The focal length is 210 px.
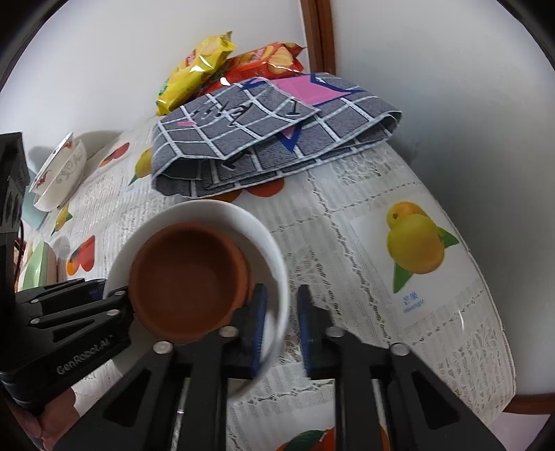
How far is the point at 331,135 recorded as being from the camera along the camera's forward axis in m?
0.184

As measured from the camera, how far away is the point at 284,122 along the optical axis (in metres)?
0.192

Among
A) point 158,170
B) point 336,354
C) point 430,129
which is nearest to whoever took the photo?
point 336,354

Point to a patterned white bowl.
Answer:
(59, 173)

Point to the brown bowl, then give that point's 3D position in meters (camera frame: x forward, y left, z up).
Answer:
(187,273), at (0.118, 0.056, -0.022)

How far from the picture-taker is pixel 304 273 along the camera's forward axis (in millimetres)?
150

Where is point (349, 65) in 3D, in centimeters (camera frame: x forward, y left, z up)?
(34.1, -14.9, 37.9)

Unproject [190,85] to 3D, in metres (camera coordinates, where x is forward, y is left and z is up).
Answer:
(0.268, 0.154, 0.254)

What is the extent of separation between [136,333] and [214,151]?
0.535ft

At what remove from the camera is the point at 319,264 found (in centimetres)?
15.1

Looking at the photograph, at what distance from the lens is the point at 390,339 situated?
4.50 inches

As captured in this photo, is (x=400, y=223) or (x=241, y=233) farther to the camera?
(x=400, y=223)

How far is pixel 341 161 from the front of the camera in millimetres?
192

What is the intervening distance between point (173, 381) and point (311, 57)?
60.5 cm

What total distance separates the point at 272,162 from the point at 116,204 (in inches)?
8.96

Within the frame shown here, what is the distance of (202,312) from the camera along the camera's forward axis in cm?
10.8

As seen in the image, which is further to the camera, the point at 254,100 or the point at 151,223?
the point at 254,100

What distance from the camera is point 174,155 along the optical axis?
0.483 ft

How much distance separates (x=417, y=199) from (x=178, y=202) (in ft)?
0.749
